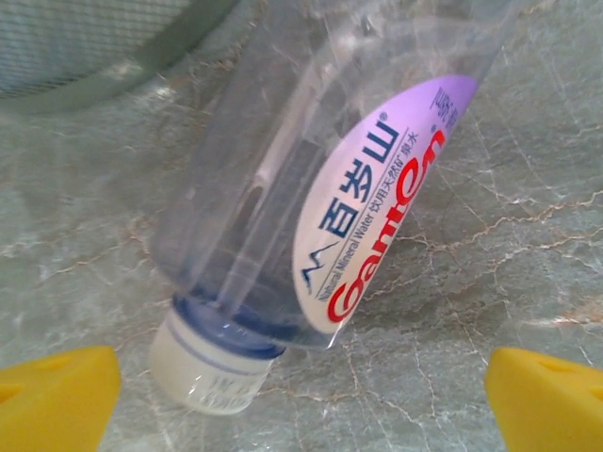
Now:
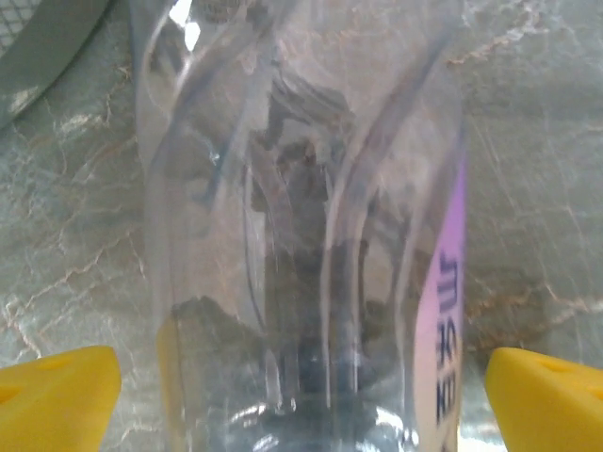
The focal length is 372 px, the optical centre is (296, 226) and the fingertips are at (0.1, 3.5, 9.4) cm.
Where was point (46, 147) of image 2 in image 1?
[184, 86]
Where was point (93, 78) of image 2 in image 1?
[227, 31]
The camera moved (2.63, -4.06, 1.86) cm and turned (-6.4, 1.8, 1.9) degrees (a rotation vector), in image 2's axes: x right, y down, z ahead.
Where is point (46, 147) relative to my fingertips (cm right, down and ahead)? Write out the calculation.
Match in image 1: (184, 86)
Lens distortion: small
Corrected for the turn = (184, 86) rotated by (6.4, -1.8, -1.9) degrees = (160, 39)
Disparity in x = 160 - 46 = 114 px
Pixels from centre = 160 - 296 = -136 px
Depth = (focal length * move right - pixels from centre * move ahead) / disparity = (372 * 2.63 - (-136) * 1.86) / 114 = (978.36 - (-252.96)) / 114 = 1231.32 / 114 = 10.8 cm
Right of the camera = (x - centre x) * depth / focal length = (46 - 296) * 10.8 / 372 = -7.3 cm
Down from the camera = (y - centre y) * depth / focal length = (147 - 226) * 10.8 / 372 = -2.3 cm
From the fingertips = (right, down, depth) - fingertips = (-7.3, -2.3, 10.8) - (0.1, 3.5, 9.4) = (-7.4, -5.8, 1.4) cm
Between the fingers? no
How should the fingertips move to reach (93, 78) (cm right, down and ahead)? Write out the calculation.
Match in image 1: (227, 31)
Lens distortion: small
Corrected for the turn = (227, 31) rotated by (6.4, -1.8, -1.9) degrees = (202, -24)
Disparity in x = 202 - 93 = 109 px
Pixels from centre = 202 - 296 = -94 px
Depth = (focal length * move right - pixels from centre * move ahead) / disparity = (372 * 2.63 - (-94) * 1.86) / 109 = (978.36 - (-174.84)) / 109 = 1153.2 / 109 = 10.6 cm
Right of the camera = (x - centre x) * depth / focal length = (93 - 296) * 10.6 / 372 = -5.8 cm
Down from the camera = (y - centre y) * depth / focal length = (78 - 226) * 10.6 / 372 = -4.2 cm
From the fingertips = (right, down, depth) - fingertips = (-5.8, -4.2, 10.6) - (0.1, 3.5, 9.4) = (-5.9, -7.7, 1.2) cm
Between the fingers? no
